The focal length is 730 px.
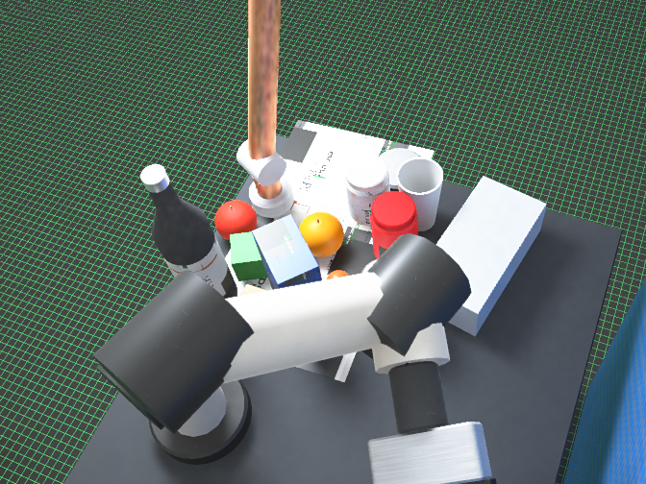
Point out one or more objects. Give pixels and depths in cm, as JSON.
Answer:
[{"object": "cube", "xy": [246, 257], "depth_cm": 110.9}, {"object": "cup", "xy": [421, 181], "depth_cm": 113.7}, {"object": "jar", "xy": [365, 185], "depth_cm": 109.2}]

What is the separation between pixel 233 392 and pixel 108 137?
1.43 m

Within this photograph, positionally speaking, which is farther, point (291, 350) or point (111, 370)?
point (291, 350)

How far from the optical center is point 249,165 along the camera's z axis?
3.673 feet

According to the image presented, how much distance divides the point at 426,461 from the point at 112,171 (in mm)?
1657

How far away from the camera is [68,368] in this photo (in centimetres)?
183.3

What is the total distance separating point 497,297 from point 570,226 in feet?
0.60

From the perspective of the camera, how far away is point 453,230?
107.1 cm

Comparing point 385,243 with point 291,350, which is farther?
point 385,243

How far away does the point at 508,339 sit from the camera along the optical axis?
3.433 ft

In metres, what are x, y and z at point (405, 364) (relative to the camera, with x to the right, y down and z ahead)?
(0.085, 0.127, 0.757)

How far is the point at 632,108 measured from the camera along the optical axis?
6.798ft

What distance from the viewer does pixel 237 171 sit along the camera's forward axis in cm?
211.1

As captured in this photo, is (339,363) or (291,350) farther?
(339,363)

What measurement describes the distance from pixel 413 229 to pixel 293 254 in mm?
195

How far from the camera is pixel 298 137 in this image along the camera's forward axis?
51.08 inches

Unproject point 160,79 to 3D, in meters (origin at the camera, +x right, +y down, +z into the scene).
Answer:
(-0.514, -0.515, 2.351)

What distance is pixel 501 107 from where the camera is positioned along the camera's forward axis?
213.1cm
